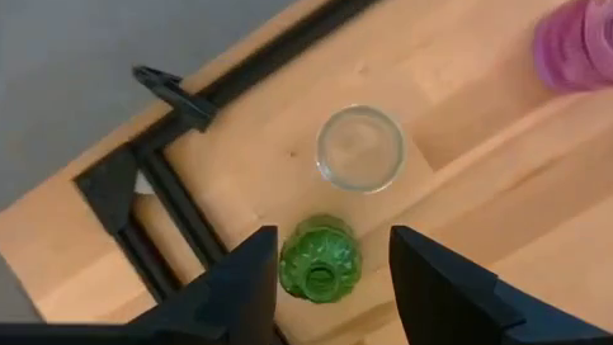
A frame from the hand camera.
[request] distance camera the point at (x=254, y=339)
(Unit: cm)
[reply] 7.4
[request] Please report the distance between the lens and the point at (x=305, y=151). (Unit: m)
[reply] 0.355
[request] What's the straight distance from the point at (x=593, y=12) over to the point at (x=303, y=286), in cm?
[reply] 26.4
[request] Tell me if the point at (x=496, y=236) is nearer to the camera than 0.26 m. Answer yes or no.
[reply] No
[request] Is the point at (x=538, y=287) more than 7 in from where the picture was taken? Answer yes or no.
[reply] Yes
